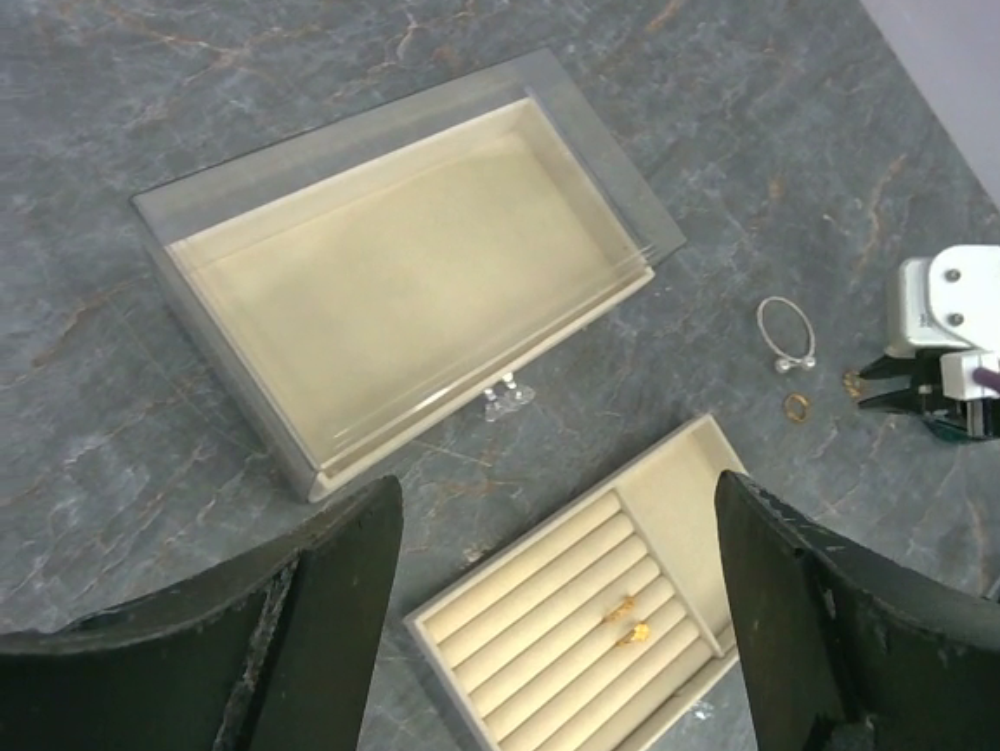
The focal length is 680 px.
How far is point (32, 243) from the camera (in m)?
0.344
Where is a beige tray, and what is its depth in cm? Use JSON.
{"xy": [529, 644], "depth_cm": 37.7}
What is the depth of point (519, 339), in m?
0.384
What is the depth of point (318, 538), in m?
0.106
